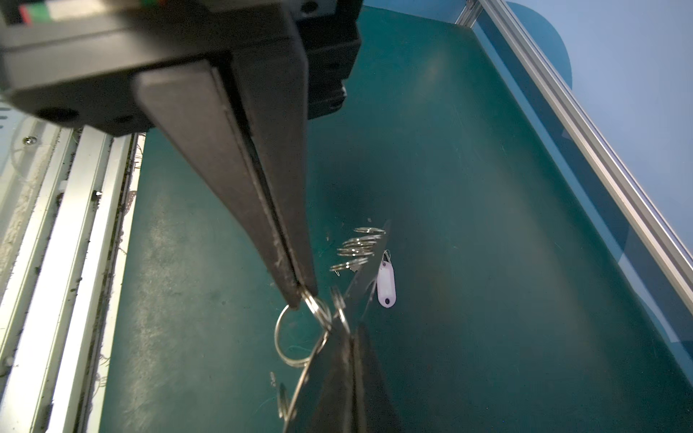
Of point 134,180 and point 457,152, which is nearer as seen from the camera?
point 134,180

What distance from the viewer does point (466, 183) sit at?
15.99 inches

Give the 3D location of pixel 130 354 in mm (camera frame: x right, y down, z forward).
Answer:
(-183, 124, 204)

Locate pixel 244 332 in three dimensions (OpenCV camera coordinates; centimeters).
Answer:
(-10.0, 12.1, 23.2)

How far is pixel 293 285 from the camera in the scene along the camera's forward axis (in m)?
0.089

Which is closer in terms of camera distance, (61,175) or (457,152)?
(61,175)

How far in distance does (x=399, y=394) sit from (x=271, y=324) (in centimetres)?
14.6

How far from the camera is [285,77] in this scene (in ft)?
0.226

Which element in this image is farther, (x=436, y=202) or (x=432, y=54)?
(x=432, y=54)

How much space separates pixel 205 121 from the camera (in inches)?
2.59

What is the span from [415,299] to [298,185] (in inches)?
10.47

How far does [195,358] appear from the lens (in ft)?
0.703

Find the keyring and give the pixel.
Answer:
(352, 266)

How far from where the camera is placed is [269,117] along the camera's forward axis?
0.229 feet

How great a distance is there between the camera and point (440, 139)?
435 millimetres

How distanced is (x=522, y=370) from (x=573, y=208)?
0.324m

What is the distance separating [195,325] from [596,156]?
2.070 feet

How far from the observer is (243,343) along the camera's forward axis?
0.228 metres
